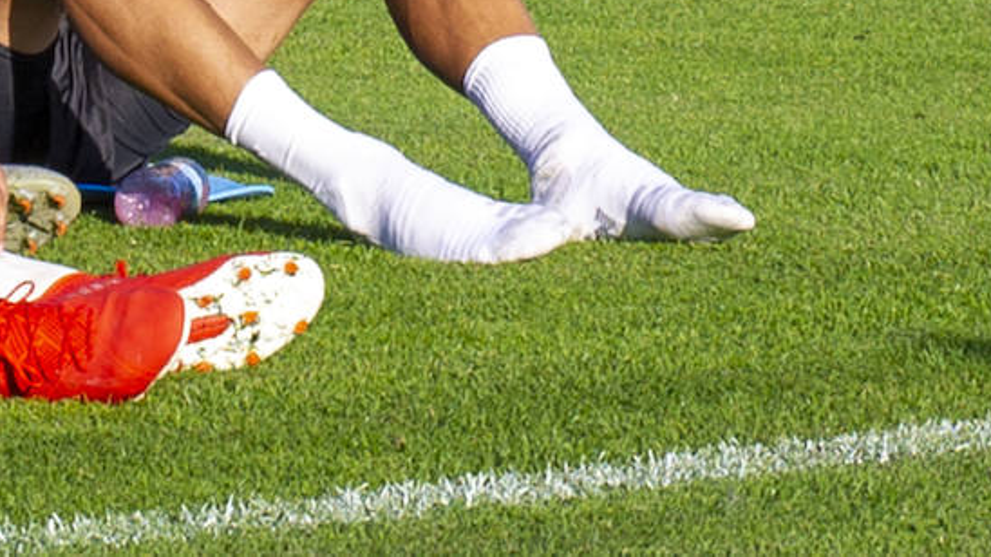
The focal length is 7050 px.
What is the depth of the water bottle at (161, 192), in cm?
1161.7
